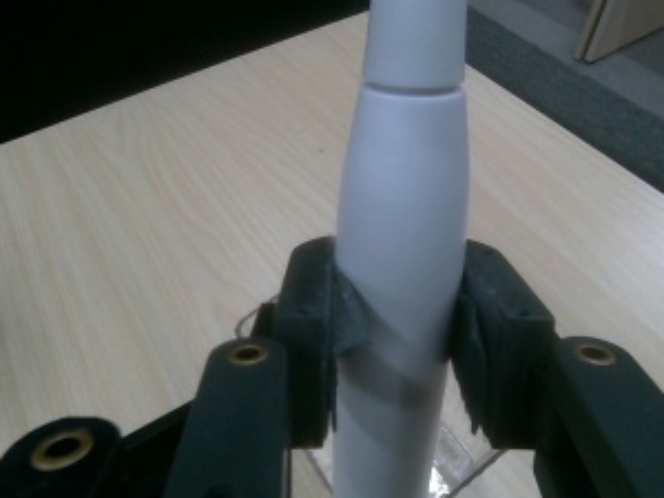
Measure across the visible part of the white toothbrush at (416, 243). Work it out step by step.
Real size ~ 2.4 cm
Edges: (335, 240), (465, 246)
Size in pixels = sqrt((465 - 335)**2 + (246 - 240)**2) = 130 px
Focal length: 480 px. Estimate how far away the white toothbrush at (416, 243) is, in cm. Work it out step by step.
Distance = focal length * real size / size in pixels = 480 * 2.4 / 130 = 8.9 cm
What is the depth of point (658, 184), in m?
1.381
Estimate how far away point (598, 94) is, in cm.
147.0
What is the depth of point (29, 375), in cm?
31.7
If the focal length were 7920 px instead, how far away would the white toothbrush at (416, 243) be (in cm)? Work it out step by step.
Distance = focal length * real size / size in pixels = 7920 * 2.4 / 130 = 146.2 cm
